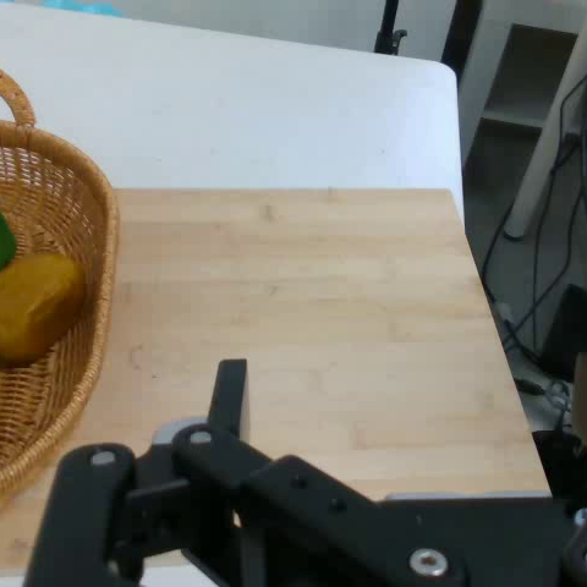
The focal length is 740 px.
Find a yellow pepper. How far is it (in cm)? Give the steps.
Location: (28, 305)
Edges: (0, 273), (61, 334)
Size in the image = √((61 - 0)² + (334 - 273)²) = 86 px
Physical size ≈ 6.4 cm
Distance = focal length · physical size / size in the image = 740 · 6.4 / 86 = 55.1 cm
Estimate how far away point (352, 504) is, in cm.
10.8
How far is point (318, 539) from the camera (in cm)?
10.4
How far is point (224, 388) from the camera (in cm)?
16.4
